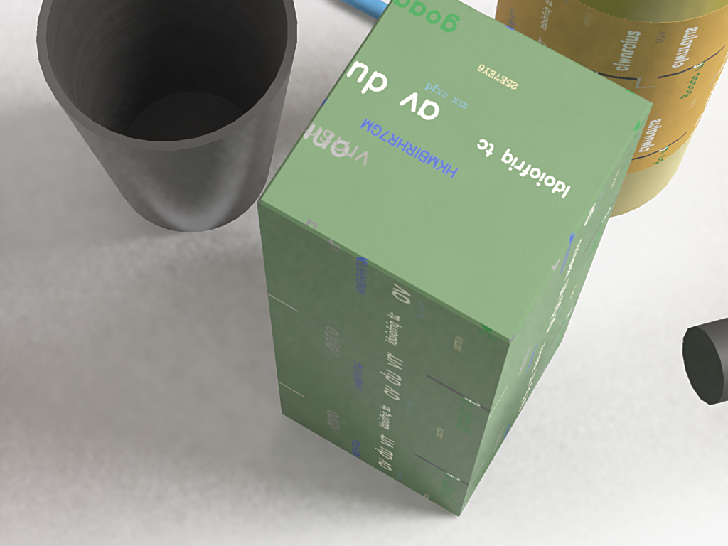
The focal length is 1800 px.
Prompt: Camera distance of the surface at (x=20, y=345), in centimetres? No need to be exact.
Response: 62cm.

Prompt: Camera distance of the surface at (x=642, y=171), in centimetres? No need to be exact.
Response: 60cm.

Prompt: Camera distance of the box at (x=438, y=239), in centimetres? No need to be exact.
Response: 43cm.

Prompt: Camera distance of the surface at (x=51, y=69), in centimetres? No need to be exact.
Response: 55cm.

Prompt: Camera distance of the cup at (x=174, y=97), in centimetres? No need to be exact.
Response: 65cm.

Prompt: Camera distance of the surface at (x=395, y=175), in centimetres? No need to be exact.
Response: 43cm.

Prompt: From the camera, how far is the surface at (x=217, y=123), in centimetres? No need to be exact.
Response: 65cm.

Prompt: Now find how far the surface at (x=51, y=69) is from the cup at (x=174, y=97). Report lengths in centimetres. No need to be exact.
Response: 11cm.

